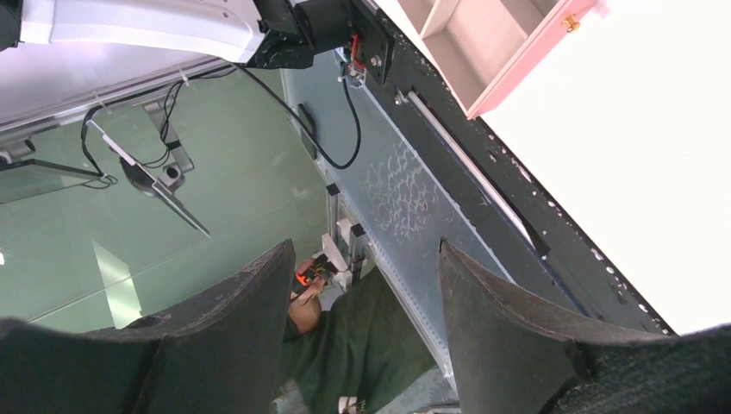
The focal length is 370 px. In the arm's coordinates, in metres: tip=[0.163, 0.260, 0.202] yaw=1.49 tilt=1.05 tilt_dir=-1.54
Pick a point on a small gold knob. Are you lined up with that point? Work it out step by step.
Small gold knob: at (571, 25)
Spot straight below the gripper: (668, 93)
Offset right in the image ≈ -0.060 m
Offset up in the image ≈ 0.013 m
Image right, in the arm's axes = (cos(yaw), sin(yaw)) = (cos(1.49), sin(1.49)) = (0.081, 0.997)
Image up, in the arm's axes = (-sin(yaw), cos(yaw)) = (-0.997, 0.081)
Move = offset right × image right + offset up × image up = -0.060 × (0.081, 0.997) + 0.013 × (-0.997, 0.081) = (-0.018, -0.059) m
Target = tip + move = (0.163, 0.260) + (-0.018, -0.059) = (0.145, 0.201) m
Distance to move = √((-0.018)² + (-0.059)²) = 0.062 m
Lined up (within 0.02 m)? 0.062 ≥ 0.02, so no
